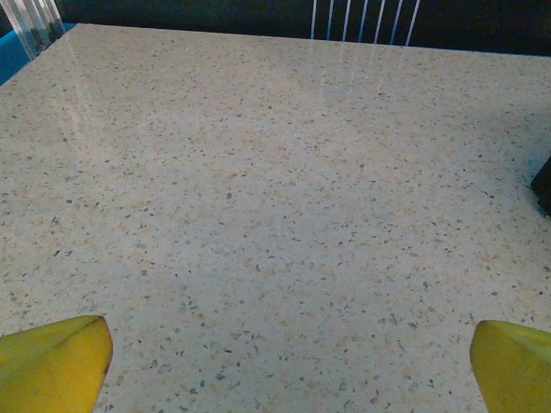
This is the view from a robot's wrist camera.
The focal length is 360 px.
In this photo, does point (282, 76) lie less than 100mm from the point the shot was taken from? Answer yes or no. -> No.
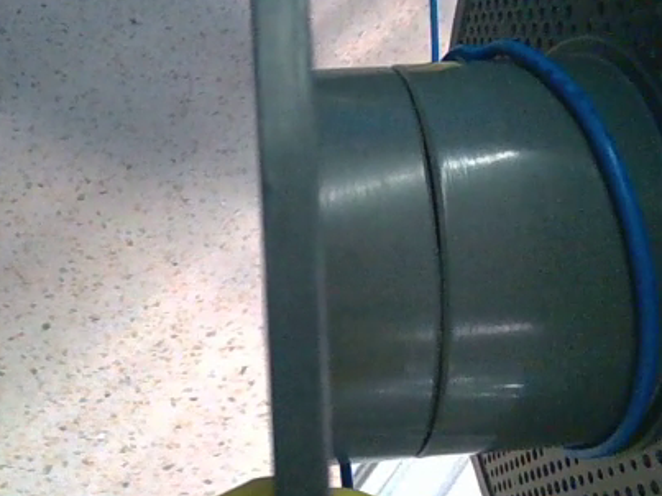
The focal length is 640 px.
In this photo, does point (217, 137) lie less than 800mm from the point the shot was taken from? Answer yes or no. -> Yes.
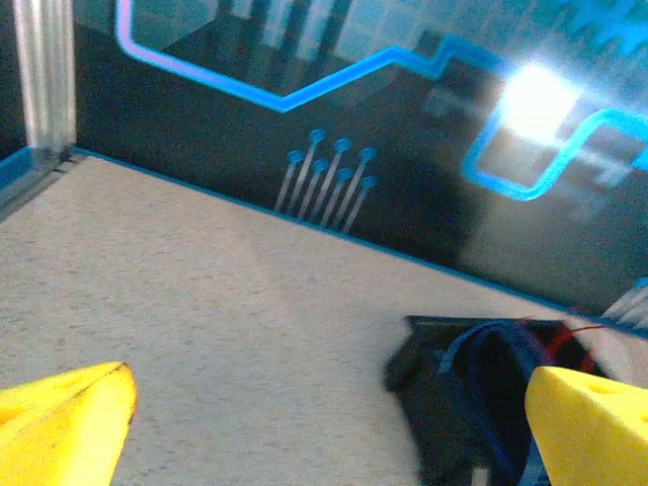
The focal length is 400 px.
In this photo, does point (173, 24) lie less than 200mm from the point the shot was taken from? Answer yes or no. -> No.
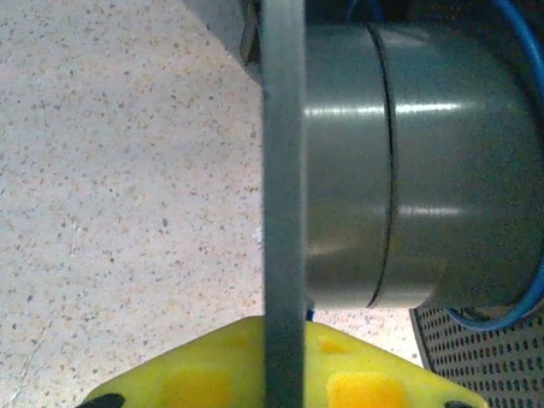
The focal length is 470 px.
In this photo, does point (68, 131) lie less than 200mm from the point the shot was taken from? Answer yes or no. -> No.
